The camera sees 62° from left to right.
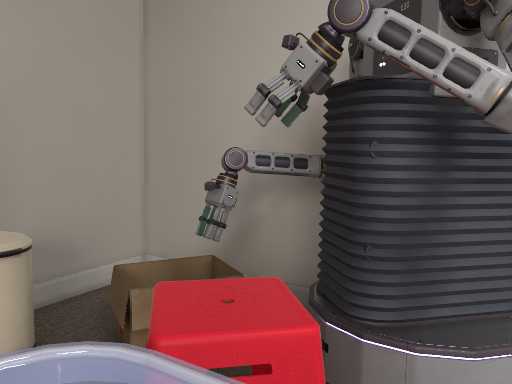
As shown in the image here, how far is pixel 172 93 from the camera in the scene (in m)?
2.015

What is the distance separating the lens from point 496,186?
100.7cm

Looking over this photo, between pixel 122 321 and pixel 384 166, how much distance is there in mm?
873

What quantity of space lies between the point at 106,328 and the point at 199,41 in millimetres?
1265

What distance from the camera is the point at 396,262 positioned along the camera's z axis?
96.9 centimetres

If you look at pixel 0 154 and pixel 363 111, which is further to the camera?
pixel 0 154

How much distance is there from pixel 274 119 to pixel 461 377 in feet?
3.791

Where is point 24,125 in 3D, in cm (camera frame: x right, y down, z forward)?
(-88.1, -25.3, 161.1)

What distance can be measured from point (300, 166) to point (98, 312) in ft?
3.311

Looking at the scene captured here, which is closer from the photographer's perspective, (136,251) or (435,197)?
(435,197)

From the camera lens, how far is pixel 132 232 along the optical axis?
6.944 feet

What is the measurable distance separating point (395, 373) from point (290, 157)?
0.655 metres

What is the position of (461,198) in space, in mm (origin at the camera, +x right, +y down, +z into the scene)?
(480, 15, 989)

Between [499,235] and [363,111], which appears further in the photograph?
[499,235]

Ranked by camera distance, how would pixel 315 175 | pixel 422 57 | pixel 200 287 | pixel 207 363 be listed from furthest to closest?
pixel 315 175
pixel 200 287
pixel 422 57
pixel 207 363

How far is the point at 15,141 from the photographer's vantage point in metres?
1.586

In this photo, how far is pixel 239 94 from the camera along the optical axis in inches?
71.69

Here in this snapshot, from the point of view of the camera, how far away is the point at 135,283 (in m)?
1.526

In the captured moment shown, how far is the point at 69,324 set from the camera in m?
1.557

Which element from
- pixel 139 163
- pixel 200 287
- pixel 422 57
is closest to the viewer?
pixel 422 57

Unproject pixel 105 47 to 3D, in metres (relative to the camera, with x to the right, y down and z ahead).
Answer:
(-0.675, -0.648, 1.897)

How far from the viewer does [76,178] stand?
5.974 feet

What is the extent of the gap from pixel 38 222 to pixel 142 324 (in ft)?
2.415
